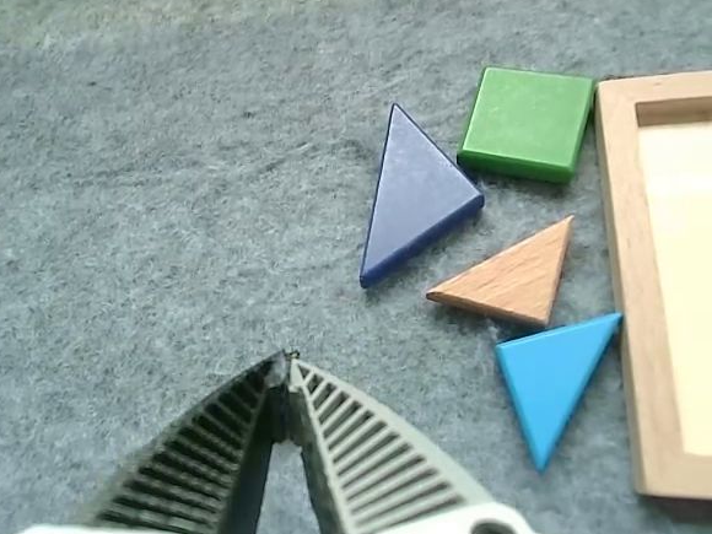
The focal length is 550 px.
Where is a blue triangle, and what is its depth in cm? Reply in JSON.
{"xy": [424, 198], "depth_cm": 17.2}
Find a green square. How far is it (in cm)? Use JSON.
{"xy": [524, 128], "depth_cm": 17.1}
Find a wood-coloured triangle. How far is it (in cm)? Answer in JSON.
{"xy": [511, 286], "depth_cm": 15.6}
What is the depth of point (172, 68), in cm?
23.0
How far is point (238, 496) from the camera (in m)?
0.092
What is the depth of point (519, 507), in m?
0.145
